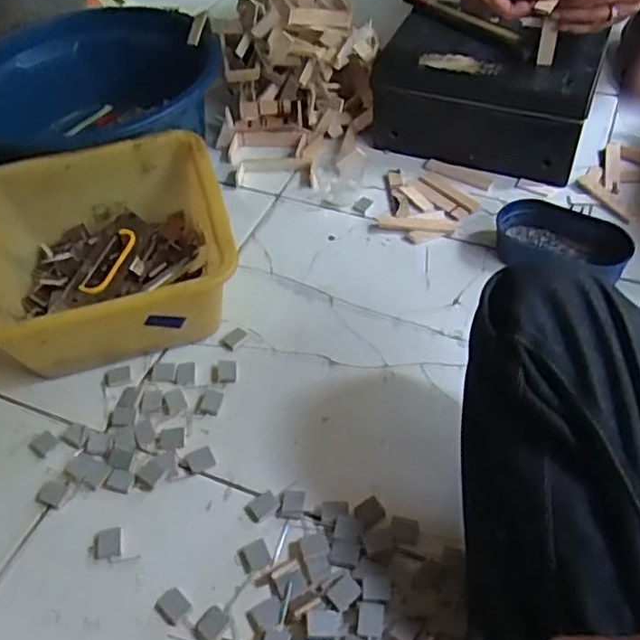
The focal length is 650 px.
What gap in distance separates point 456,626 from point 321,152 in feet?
2.08

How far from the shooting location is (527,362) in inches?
17.77

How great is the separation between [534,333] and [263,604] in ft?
1.03

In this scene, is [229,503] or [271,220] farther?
[271,220]

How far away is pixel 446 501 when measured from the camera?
0.59 meters

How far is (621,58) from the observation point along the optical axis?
1.02 meters

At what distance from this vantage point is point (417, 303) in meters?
0.75

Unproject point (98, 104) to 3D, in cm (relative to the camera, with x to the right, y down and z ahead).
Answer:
(-34.8, -34.0, 104.6)

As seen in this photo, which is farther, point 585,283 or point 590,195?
point 590,195

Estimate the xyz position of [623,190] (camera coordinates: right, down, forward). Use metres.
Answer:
(0.396, -0.169, 0.833)

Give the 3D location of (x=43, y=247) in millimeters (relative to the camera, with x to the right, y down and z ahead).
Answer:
(-338, -90, 821)

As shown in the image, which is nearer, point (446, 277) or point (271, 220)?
point (446, 277)

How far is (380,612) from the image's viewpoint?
1.721 ft

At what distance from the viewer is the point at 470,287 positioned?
75.1 centimetres

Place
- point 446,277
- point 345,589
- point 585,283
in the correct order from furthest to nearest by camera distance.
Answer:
point 446,277 → point 345,589 → point 585,283

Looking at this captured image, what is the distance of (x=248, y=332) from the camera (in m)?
0.73

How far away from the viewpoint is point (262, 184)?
35.59 inches

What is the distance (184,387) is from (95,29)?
59.4 cm

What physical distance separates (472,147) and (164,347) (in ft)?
1.56

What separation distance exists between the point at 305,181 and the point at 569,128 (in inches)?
13.67

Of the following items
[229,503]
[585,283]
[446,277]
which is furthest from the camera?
[446,277]

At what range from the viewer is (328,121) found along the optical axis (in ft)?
3.07

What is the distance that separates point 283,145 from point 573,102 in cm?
40.6
